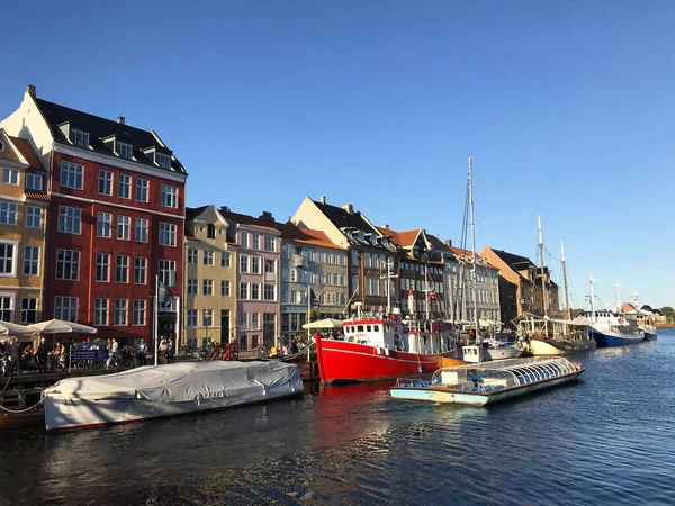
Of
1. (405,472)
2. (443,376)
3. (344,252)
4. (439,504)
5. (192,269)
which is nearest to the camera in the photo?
(439,504)

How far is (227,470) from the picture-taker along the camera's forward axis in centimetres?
2027

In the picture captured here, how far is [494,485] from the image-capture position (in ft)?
60.8

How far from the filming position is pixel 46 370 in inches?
1319

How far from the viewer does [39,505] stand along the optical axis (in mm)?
16922

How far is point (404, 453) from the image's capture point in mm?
22688

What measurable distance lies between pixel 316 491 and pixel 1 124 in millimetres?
48970

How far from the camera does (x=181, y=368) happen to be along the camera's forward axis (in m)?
33.2

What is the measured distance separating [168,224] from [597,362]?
53.1 m

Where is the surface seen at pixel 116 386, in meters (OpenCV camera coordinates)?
(-11.80, 7.12, 29.30)

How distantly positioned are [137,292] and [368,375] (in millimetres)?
21356

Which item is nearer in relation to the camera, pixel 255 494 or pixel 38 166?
pixel 255 494

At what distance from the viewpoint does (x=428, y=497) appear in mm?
17406

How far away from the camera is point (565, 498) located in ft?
56.6

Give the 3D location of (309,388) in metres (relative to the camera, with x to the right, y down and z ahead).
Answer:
(-2.24, 11.04, 44.69)

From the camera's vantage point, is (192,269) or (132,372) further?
(192,269)

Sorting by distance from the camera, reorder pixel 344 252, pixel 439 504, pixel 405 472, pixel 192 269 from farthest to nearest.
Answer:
pixel 344 252, pixel 192 269, pixel 405 472, pixel 439 504

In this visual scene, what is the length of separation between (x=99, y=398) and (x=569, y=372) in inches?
1448

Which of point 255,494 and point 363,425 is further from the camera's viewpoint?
point 363,425

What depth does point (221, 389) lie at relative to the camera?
34.1 metres

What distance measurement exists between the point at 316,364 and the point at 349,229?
107 ft

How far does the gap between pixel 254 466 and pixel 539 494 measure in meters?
10.2

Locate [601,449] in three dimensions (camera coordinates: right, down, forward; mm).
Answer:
(11191, 8328, 23281)
